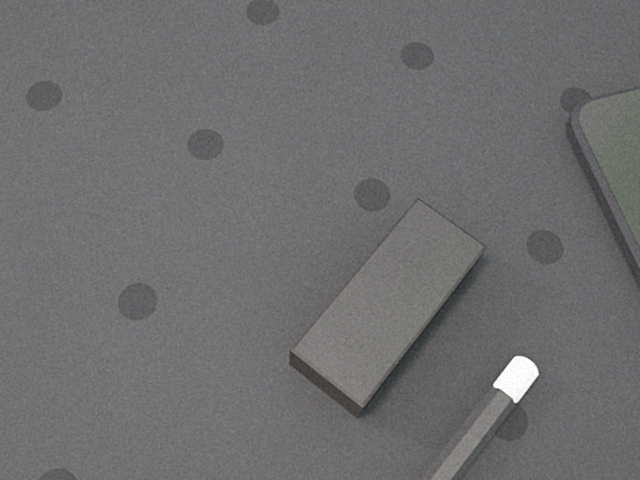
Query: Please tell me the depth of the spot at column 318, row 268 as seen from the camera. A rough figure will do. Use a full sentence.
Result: The spot at column 318, row 268 sits 0.23 m from the camera.
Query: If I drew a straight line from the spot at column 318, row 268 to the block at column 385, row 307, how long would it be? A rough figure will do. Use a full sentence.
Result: A string stretched from the spot at column 318, row 268 to the block at column 385, row 307 would measure 0.03 m.
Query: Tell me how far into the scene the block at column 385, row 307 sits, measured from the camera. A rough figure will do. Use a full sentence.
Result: The estimated depth of the block at column 385, row 307 from the camera is 0.21 m.
